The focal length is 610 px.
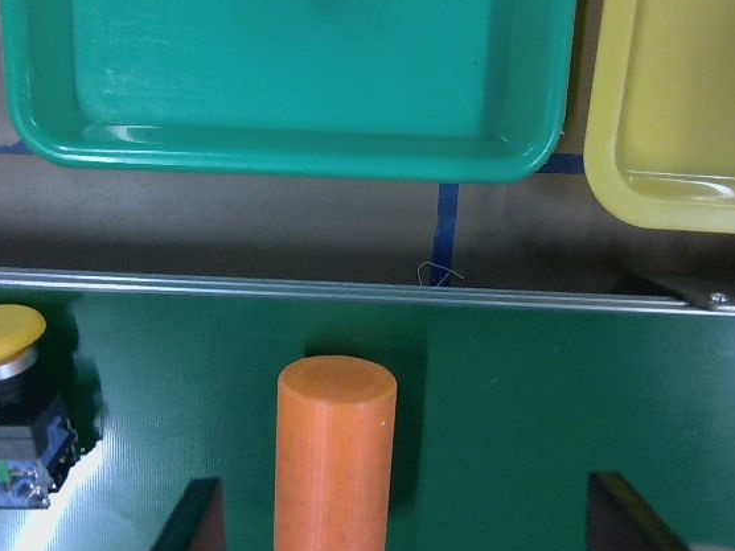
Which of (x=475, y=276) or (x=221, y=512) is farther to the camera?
(x=475, y=276)

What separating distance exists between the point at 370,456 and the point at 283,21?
200 mm

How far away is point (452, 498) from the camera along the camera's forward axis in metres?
0.270

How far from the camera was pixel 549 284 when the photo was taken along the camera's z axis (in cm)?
32.2

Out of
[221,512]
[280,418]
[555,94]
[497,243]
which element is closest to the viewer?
[221,512]

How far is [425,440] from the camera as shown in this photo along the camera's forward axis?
0.263m

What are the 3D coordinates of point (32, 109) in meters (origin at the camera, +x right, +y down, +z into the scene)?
(-0.151, -0.075, 0.273)

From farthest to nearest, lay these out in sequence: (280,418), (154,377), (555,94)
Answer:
(555,94), (154,377), (280,418)

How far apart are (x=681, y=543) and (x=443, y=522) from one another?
0.171 meters

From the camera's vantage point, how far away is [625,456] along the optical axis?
0.876 ft

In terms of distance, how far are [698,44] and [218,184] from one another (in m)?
0.242

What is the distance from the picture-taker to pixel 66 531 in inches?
10.59

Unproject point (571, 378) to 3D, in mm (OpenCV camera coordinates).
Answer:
(85, 43, 258)

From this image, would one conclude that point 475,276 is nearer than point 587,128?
No

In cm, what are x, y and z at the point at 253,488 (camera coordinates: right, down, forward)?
(-5.0, 9.2, 26.7)

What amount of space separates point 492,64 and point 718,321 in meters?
0.152

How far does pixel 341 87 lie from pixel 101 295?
0.145 metres

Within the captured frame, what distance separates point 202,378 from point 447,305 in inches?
4.15

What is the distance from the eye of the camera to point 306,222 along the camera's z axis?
0.311 metres

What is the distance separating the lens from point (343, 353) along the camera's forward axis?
25.3cm

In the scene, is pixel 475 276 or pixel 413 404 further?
pixel 475 276

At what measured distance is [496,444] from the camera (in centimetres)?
26.4

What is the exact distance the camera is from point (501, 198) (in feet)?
1.020
